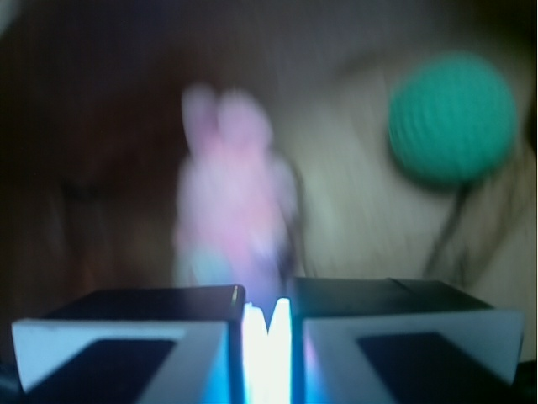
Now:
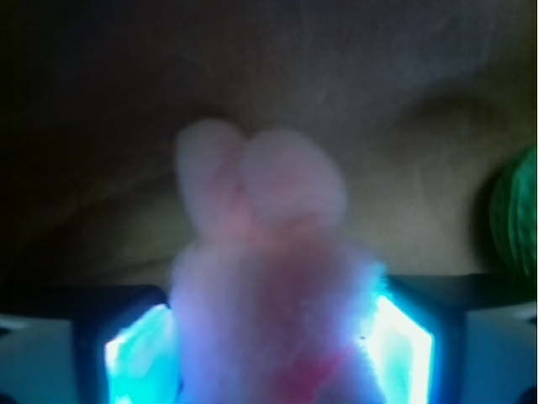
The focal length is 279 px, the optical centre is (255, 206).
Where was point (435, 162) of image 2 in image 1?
[358, 110]
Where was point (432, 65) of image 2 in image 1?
[351, 44]
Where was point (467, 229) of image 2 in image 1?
[380, 152]
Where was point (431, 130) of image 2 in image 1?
[356, 88]
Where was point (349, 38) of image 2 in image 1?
[287, 34]
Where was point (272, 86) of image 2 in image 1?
[244, 65]
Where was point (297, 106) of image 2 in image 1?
[261, 77]
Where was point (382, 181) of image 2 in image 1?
[321, 123]
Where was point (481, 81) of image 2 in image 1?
[393, 51]
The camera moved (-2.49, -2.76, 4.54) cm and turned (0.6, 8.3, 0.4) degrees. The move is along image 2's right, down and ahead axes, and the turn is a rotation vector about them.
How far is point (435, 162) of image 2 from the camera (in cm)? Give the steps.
Match in image 1: (358, 110)
Lens distortion: too large to triangulate
Estimated depth: about 7.7 cm
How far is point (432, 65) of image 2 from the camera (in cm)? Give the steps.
Match in image 1: (351, 44)
Lens distortion: too large to triangulate
Estimated depth: about 7.0 cm
